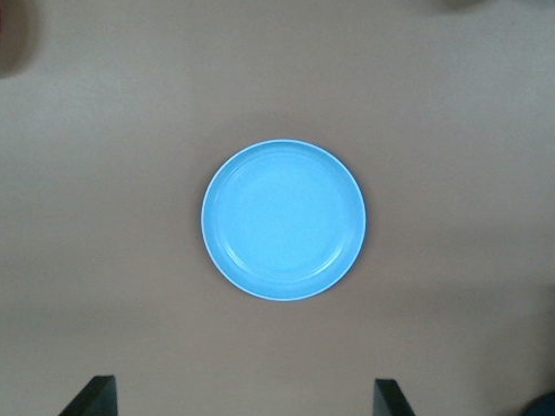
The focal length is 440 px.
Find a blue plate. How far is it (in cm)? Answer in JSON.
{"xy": [283, 209], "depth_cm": 54.0}
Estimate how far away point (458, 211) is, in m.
0.538
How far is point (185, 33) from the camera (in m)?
0.507
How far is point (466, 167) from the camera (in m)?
0.527
